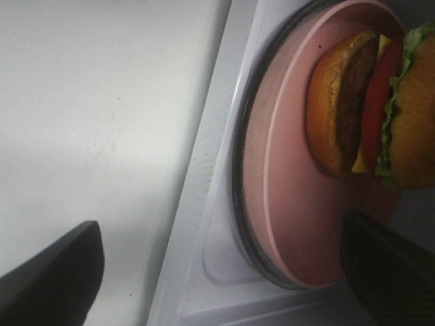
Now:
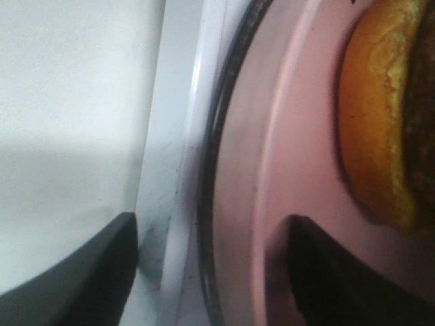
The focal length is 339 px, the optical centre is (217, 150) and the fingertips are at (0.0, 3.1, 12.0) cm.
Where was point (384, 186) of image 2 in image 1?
[325, 142]
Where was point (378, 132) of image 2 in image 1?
[324, 114]
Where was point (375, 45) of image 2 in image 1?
[326, 71]
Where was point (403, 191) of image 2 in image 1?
[335, 146]
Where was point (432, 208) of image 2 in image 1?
[348, 156]
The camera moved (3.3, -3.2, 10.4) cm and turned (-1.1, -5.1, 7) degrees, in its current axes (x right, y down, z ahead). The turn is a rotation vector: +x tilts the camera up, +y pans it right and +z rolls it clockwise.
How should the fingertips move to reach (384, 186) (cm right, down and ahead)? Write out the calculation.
Same point in image 1: (325, 142)
Lens distortion: small
With the camera's turn undone = (325, 142) rotated by (1.1, 5.1, -7) degrees = (357, 120)
Shift in y = 120 − 186 = -66 px
Pixels from centre = 120 − 150 = -30 px
Depth = (focal length × move down − pixels from centre × move ahead) / shift = (339 × (-3.2) − (-30) × 10.4) / (-66) = (-1084.8 − (-312)) / (-66) = -772.8 / (-66) = 11.7 cm
Right of the camera = (x − centre x) × depth / focal length = (384 − 217) × 11.7 / 339 = 5.8 cm
Down from the camera = (y − centre y) × depth / focal length = (186 − 150) × 11.7 / 339 = 1.2 cm
Offset = (right, down, depth) − fingertips = (5.8, 1.2, 11.7) − (0.0, 3.1, 12.0) = (5.8, -1.9, -0.3) cm
Between the fingers? no
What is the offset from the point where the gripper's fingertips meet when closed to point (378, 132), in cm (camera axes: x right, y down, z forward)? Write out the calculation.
Same point in image 1: (324, 114)
Lens distortion: small
With the camera's turn undone = (324, 114) rotated by (1.1, 5.1, -7) degrees = (353, 91)
Shift in y = 91 − 132 = -41 px
Pixels from centre = 91 − 150 = -59 px
Depth = (focal length × move down − pixels from centre × move ahead) / shift = (339 × (-3.2) − (-59) × 10.4) / (-41) = (-1084.8 − (-613.6)) / (-41) = -471.2 / (-41) = 11.5 cm
Right of the camera = (x − centre x) × depth / focal length = (378 − 217) × 11.5 / 339 = 5.5 cm
Down from the camera = (y − centre y) × depth / focal length = (132 − 150) × 11.5 / 339 = -0.6 cm
Offset = (right, down, depth) − fingertips = (5.5, -0.6, 11.5) − (0.0, 3.1, 12.0) = (5.5, -3.7, -0.5) cm
Between the fingers? no
